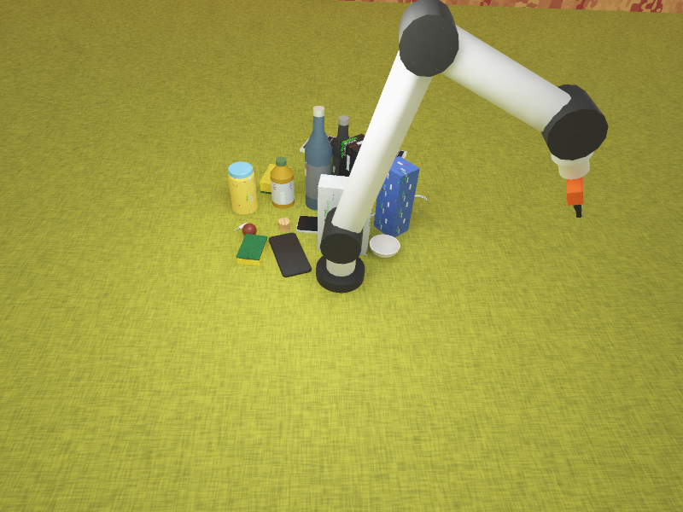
**distance camera the jar at pixel <242, 188>**
around 1.23 metres

**distance camera the point at <353, 148>**
around 1.21 metres

**distance camera the bottle at pixel <282, 184>**
around 1.27 metres

**distance camera the bowl at pixel <384, 246>**
around 1.22 metres

**distance camera the box at pixel <396, 198>**
around 1.15 metres

